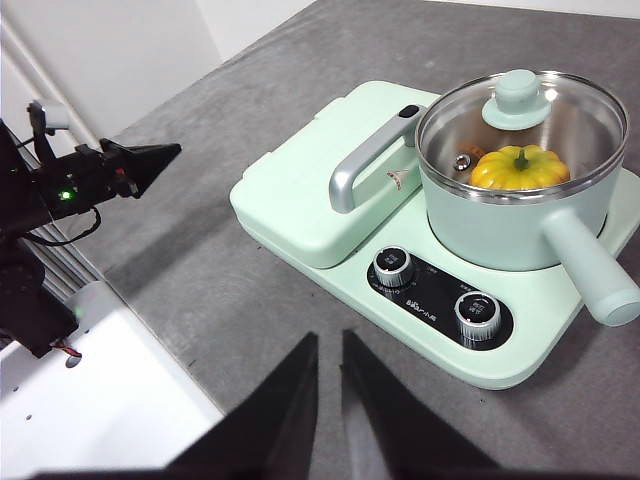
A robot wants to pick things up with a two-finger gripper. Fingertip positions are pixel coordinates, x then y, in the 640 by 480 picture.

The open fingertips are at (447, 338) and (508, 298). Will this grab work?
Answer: No

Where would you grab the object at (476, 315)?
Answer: [[442, 318], [516, 320]]

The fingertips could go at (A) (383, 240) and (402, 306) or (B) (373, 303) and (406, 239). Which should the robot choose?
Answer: A

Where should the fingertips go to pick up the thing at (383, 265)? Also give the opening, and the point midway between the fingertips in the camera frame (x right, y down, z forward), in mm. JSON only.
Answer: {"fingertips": [[371, 247], [423, 295]], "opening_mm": 74, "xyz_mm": [61, 28, 406]}

